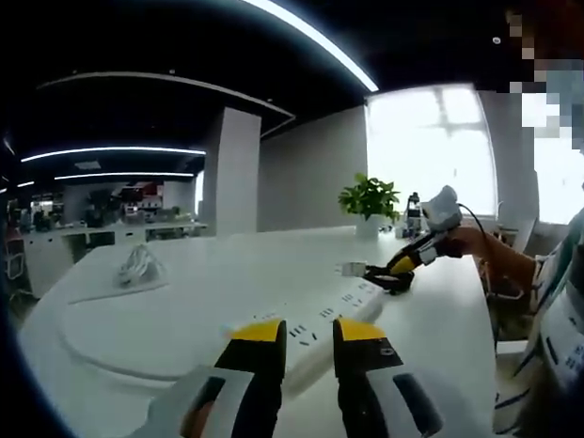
depth of the surface at 397,127
(Unit: m)
=> 2.00 meters
Between the surface at 341,145 and the surface at 461,129, how far is it (m)?
=> 1.64 meters
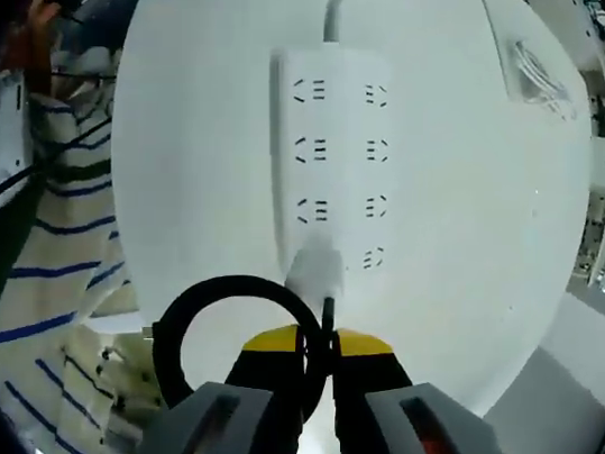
depth of the surface at 379,198
(Unit: m)
=> 0.18 meters
Between the surface at 212,169 and the surface at 324,169, how far is it (m)?
=> 0.09 meters
